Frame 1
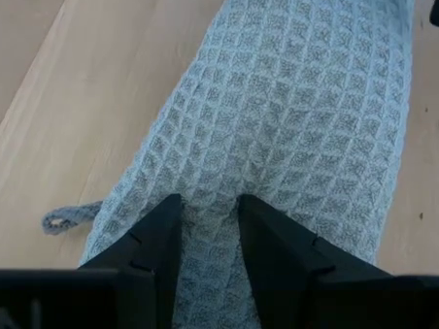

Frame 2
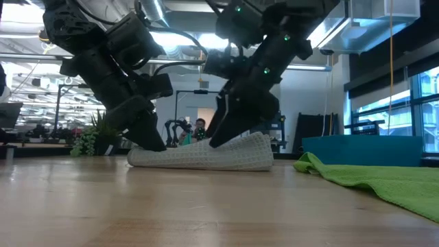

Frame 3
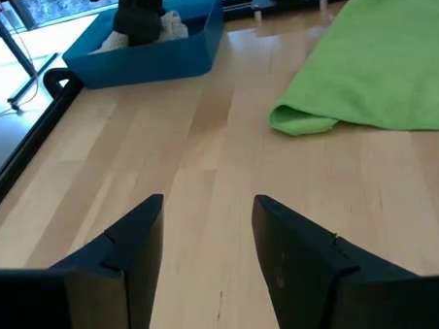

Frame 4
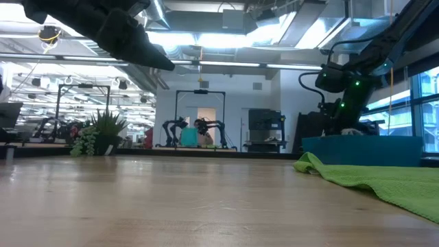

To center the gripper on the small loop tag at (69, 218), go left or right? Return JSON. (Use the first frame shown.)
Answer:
{"estimate": "left"}
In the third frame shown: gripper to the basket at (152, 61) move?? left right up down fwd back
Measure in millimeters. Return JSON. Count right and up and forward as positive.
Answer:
{"right_mm": -58, "up_mm": 29, "forward_mm": 405}
